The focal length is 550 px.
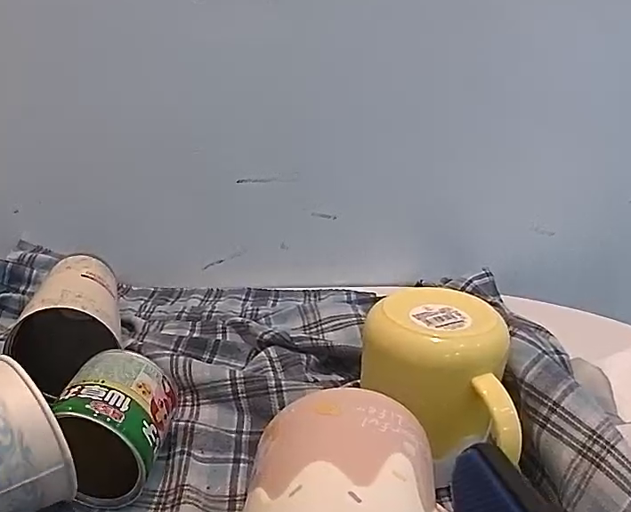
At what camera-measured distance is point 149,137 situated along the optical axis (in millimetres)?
517

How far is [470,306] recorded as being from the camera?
307 mm

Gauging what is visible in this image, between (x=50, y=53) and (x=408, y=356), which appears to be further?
(x=50, y=53)

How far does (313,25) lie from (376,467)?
425 millimetres

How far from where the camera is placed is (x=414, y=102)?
0.528 m

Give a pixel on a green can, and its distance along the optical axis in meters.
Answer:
(119, 422), 0.254 meters

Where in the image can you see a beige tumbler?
(70, 316)

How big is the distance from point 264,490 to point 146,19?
45.0cm

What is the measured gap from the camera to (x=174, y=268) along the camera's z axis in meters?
0.564

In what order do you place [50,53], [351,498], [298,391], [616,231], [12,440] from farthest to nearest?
[616,231] → [50,53] → [298,391] → [12,440] → [351,498]

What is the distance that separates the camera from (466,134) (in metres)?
0.541

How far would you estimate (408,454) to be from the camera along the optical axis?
0.208 m

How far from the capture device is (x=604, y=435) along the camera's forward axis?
10.00 inches

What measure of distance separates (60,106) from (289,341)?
33.2cm

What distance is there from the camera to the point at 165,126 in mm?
515

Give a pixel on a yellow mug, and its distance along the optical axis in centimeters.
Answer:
(435, 369), 26.8 centimeters

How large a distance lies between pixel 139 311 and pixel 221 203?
5.38 inches

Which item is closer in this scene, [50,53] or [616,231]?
[50,53]

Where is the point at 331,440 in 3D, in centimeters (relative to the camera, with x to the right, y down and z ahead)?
(0.8, 7.2, 20.6)

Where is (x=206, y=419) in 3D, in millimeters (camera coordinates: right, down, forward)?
(-70, 107, 342)
